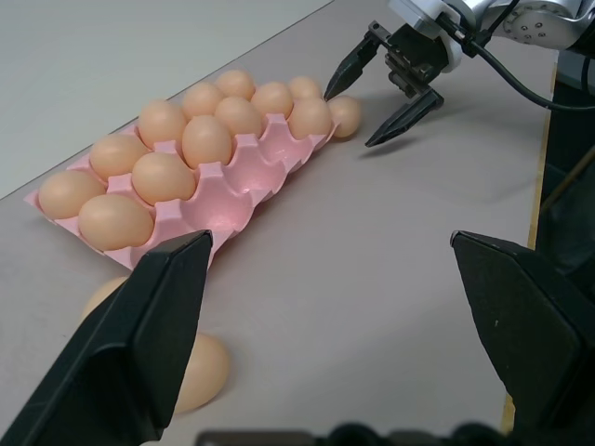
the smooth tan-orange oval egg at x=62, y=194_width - 0.036 metres
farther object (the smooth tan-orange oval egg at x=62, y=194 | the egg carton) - the egg carton
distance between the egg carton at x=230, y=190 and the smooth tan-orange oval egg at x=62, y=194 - 0.105 metres
